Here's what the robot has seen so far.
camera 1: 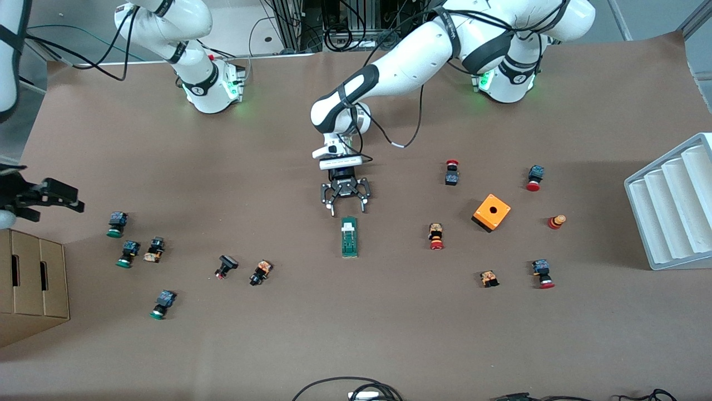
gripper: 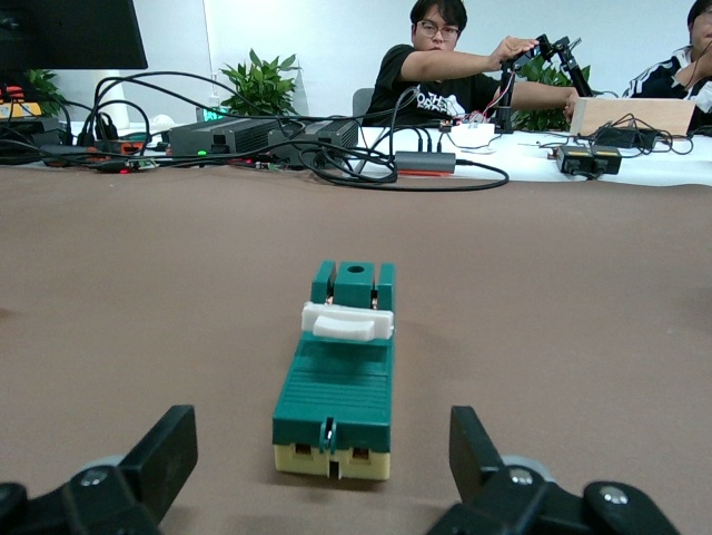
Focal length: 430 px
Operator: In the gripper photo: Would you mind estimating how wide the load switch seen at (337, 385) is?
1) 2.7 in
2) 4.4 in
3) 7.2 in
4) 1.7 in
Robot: 4)
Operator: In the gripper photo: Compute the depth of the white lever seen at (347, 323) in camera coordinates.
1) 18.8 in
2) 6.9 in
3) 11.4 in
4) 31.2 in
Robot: 2)
